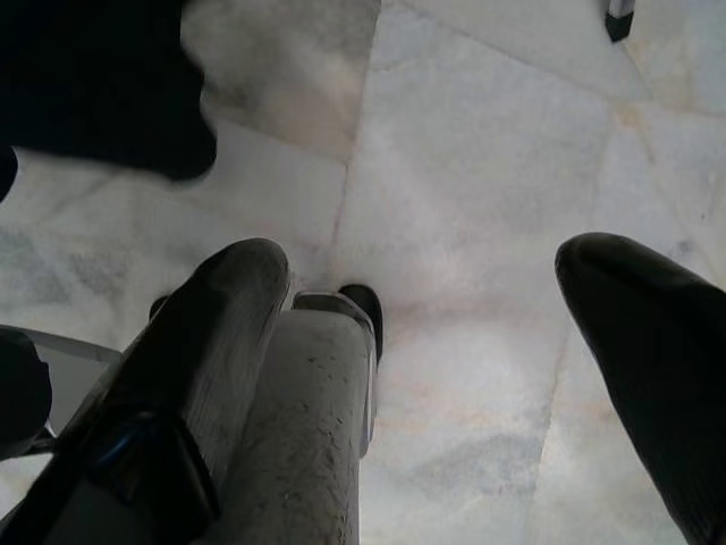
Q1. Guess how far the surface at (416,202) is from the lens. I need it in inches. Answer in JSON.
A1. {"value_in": 24.0}

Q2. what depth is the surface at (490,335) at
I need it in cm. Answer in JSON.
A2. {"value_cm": 61.0}

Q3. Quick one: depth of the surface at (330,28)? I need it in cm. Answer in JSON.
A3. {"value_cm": 61.1}

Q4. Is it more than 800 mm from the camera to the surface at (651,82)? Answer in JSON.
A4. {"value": false}

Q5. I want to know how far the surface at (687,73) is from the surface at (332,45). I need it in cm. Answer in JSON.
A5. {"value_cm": 45.9}

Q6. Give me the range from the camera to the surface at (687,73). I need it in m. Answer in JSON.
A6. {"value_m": 0.589}

